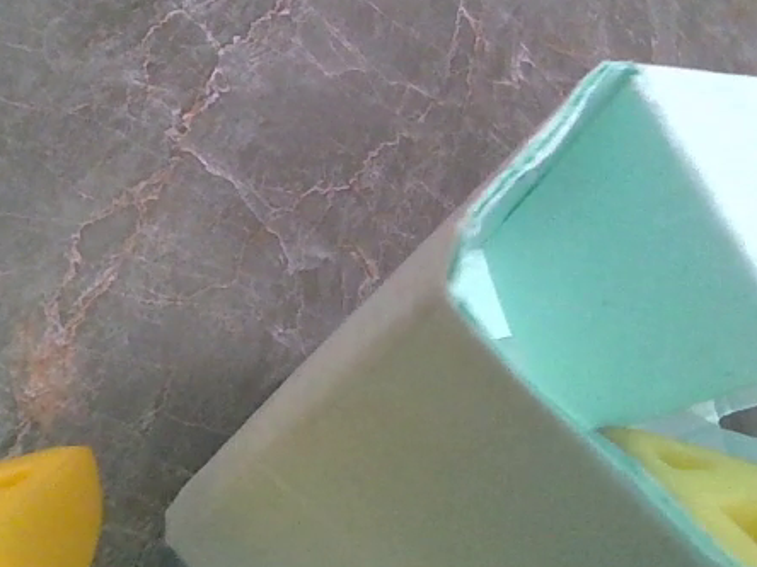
horizontal and vertical TCP correction for the paper box seen at <611, 365>: Right by 3.1 centimetres, up by 2.3 centimetres.
camera-to-paper box seen at <611, 365> distance: 7.7 centimetres.
